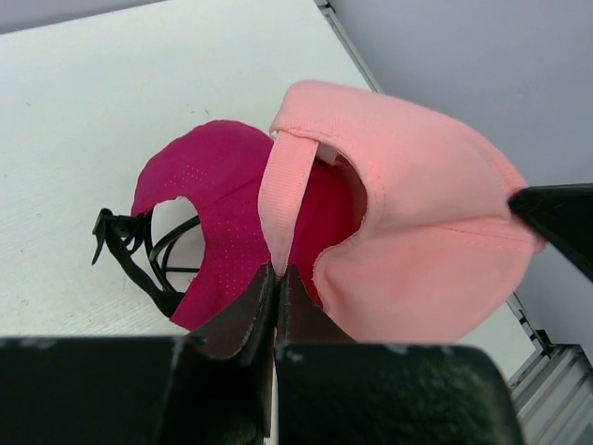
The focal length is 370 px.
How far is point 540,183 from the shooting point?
1.657 feet

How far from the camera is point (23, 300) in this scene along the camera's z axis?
14.09 inches

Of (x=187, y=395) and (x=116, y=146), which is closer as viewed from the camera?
(x=187, y=395)

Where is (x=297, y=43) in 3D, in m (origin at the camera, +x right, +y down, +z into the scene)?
(0.002, -0.270, 0.558)

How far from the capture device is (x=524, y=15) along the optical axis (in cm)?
43.1

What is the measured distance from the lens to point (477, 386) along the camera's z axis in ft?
0.099

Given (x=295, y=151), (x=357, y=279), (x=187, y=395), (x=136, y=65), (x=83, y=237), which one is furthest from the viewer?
(x=136, y=65)

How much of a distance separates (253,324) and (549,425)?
24.87 inches

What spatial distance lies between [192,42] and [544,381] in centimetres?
70.3

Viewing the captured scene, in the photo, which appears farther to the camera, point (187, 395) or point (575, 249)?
point (575, 249)

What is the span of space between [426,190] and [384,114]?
39 millimetres

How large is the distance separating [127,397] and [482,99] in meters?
0.587

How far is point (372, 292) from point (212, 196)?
98 mm

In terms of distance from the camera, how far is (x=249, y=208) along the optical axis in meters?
0.198

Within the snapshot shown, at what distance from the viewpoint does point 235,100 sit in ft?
1.628

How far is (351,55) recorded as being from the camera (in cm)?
60.0

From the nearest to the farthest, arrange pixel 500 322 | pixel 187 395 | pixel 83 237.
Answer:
1. pixel 187 395
2. pixel 83 237
3. pixel 500 322

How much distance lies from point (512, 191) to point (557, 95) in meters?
0.347

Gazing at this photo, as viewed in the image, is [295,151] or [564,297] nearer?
[295,151]

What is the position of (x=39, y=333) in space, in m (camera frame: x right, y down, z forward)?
(-0.251, 0.109, 0.355)

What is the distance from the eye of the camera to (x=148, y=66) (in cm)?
46.9

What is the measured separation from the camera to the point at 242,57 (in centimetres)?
51.9

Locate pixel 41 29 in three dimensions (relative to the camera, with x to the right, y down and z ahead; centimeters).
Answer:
(-30.3, -22.9, 43.7)
